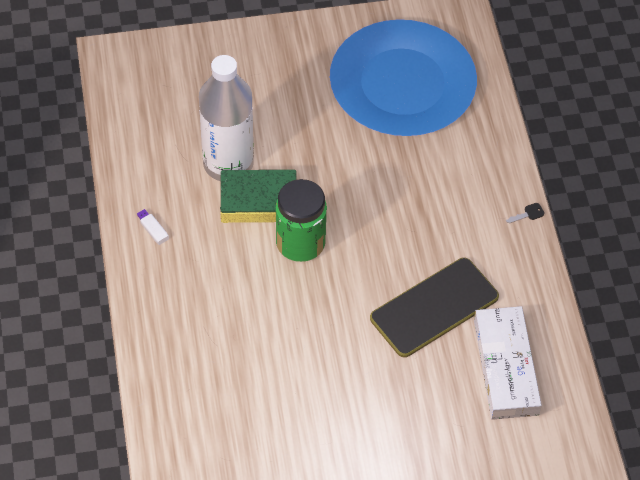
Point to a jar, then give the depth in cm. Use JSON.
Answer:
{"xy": [301, 220], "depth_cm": 207.0}

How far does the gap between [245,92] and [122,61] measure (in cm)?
28.3

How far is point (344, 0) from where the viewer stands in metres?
3.48

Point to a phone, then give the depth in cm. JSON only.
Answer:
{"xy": [433, 307], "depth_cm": 210.8}

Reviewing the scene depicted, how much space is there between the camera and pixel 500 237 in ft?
7.14

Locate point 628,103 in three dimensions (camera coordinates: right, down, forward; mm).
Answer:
(595, -263, 3353)

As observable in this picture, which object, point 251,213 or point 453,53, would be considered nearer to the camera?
point 251,213

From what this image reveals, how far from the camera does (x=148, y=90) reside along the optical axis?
2289 mm

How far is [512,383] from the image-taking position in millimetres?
2034

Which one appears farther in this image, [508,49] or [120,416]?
[508,49]

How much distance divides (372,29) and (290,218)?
383mm

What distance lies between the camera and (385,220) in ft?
7.17

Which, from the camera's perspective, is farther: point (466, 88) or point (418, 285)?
point (466, 88)

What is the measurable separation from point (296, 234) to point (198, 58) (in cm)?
35.4

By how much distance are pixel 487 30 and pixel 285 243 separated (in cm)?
45.9

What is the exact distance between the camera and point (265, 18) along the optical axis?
236.0 centimetres

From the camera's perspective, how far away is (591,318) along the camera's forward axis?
3.09 metres

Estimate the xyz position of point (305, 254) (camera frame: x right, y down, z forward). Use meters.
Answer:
(-0.018, 0.018, 2.130)

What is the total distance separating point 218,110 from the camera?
2.09m
